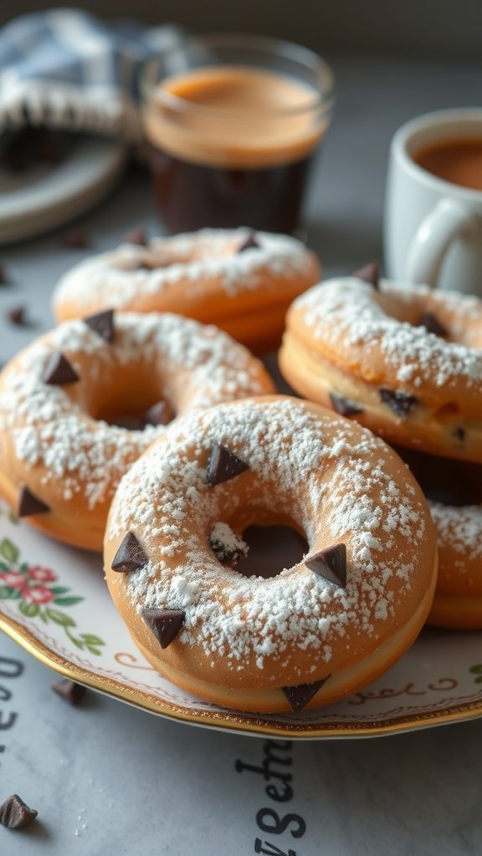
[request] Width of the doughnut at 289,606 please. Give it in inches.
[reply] Looks like 3.3 inches.
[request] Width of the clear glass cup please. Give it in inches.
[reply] Looks like 2.9 inches.
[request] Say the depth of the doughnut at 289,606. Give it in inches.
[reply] 13.6 inches from the camera.
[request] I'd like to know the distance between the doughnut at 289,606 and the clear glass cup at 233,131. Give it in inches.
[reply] The distance is about 9.6 inches.
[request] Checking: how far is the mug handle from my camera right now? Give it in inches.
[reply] Roughly 18.3 inches.
